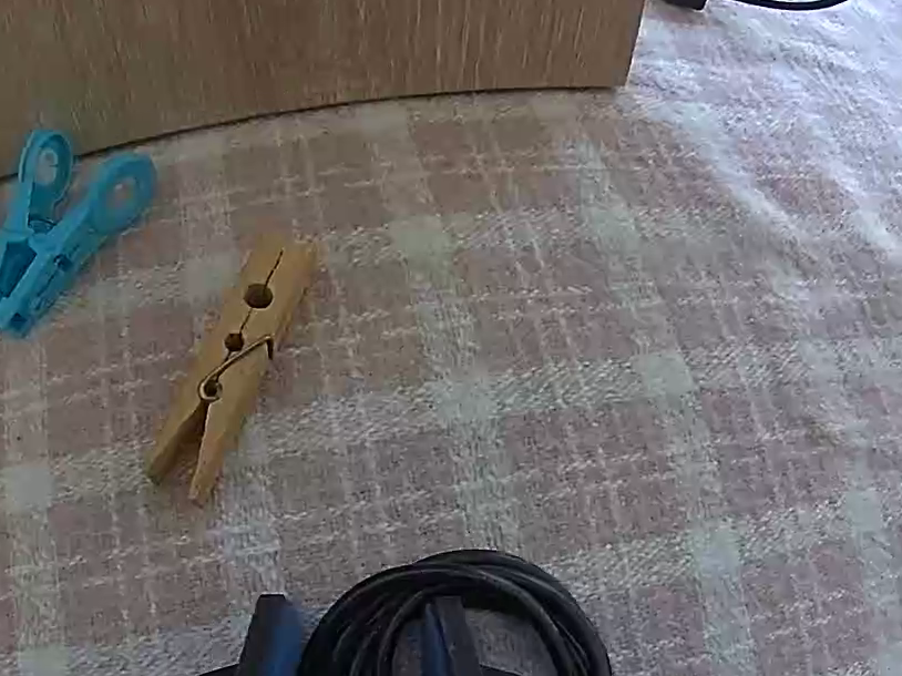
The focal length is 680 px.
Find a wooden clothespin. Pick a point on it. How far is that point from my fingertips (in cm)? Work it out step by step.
Where the fingertips would meet: pixel (361, 615), depth ≈ 13.1 cm
Wooden clothespin: pixel (227, 369), depth ≈ 13.1 cm
Ahead = object depth - fingertip depth = 13.1 - 13.1 = 0.0 cm
Right of the fingertips ≈ -2.6 cm
Down from the fingertips ≈ -4.8 cm
Total distance = sqrt(ahead^2 + right^2 + down^2) = sqrt(0.0^2 + (-2.6)^2 + (-4.8)^2) = 5.5 cm
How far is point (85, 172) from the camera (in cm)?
15.6
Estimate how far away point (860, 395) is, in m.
0.140
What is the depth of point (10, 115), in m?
0.138
